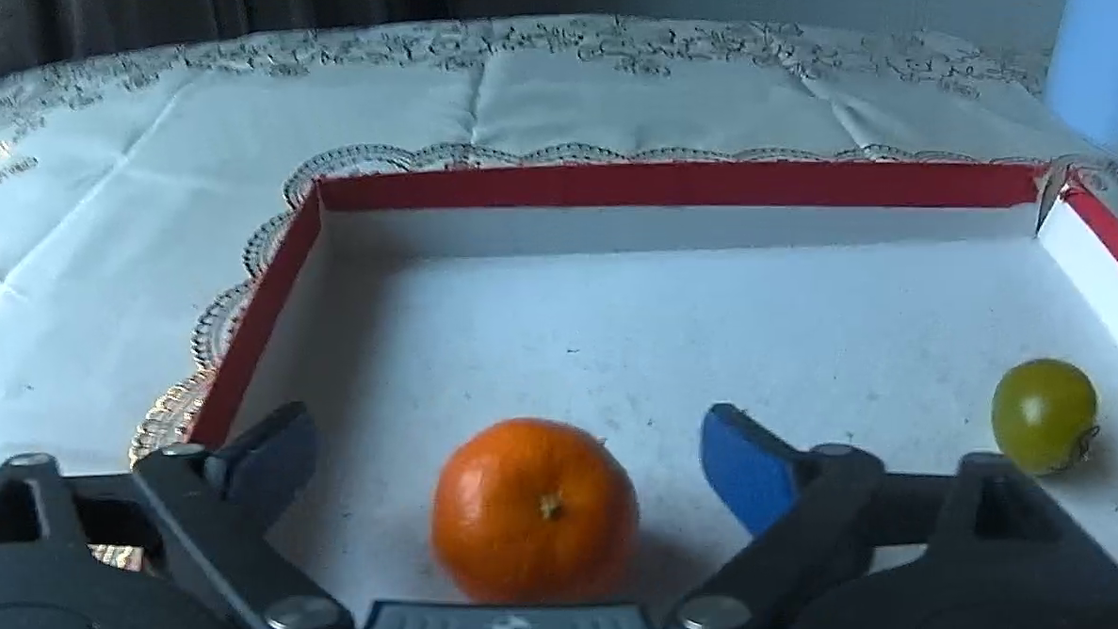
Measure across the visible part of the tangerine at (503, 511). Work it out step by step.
Actual span: about 4.3 cm
Endpoints: (429, 511), (637, 511)
Apparent span = 637 - 429 = 208 px
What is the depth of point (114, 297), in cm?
24.5
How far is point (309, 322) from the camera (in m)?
0.22
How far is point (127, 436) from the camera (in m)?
0.19
